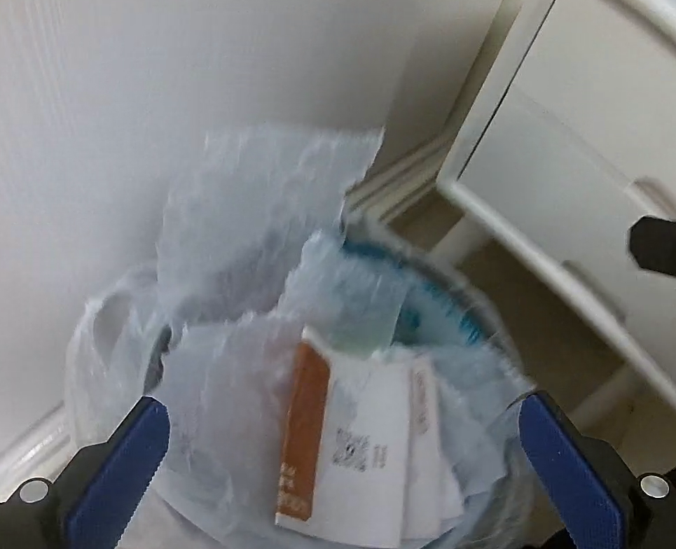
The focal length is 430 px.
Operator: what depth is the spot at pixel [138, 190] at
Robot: The estimated depth of the spot at pixel [138, 190] from the camera is 27.7 centimetres.
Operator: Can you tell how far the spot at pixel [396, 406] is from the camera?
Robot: The range from the camera to the spot at pixel [396, 406] is 27.3 centimetres.
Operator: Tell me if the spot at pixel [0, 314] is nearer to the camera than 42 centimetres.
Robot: Yes.
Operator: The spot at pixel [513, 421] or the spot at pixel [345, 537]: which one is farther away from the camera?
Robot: Comparing how far the spot at pixel [513, 421] and the spot at pixel [345, 537] are from the camera, the farther is the spot at pixel [513, 421].
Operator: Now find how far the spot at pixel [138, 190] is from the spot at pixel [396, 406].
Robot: From the spot at pixel [396, 406] to the spot at pixel [138, 190] it is 22.9 centimetres.
